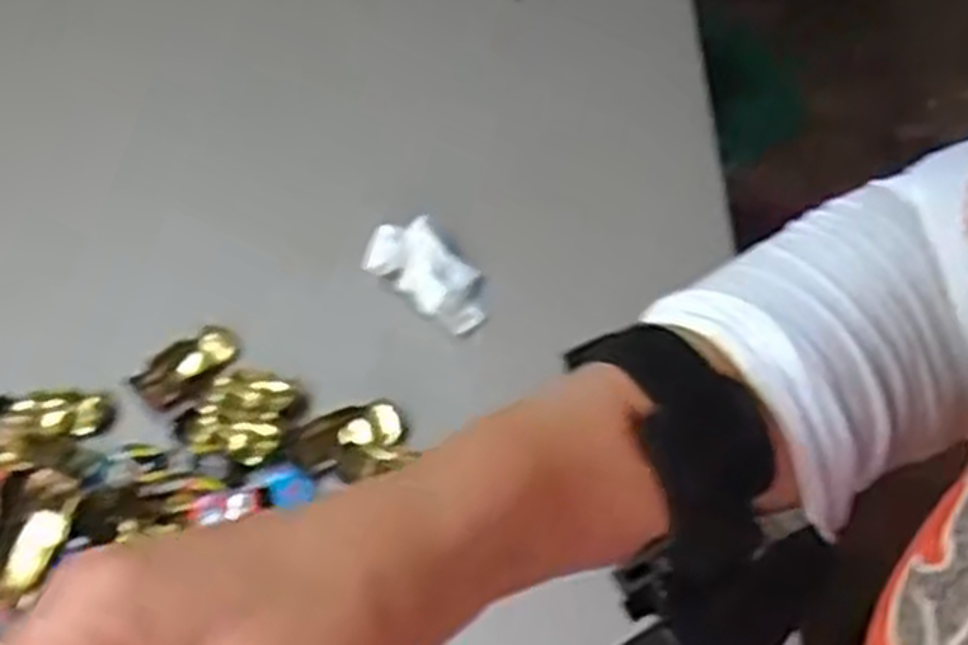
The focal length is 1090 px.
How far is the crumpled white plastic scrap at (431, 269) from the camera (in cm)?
68.8
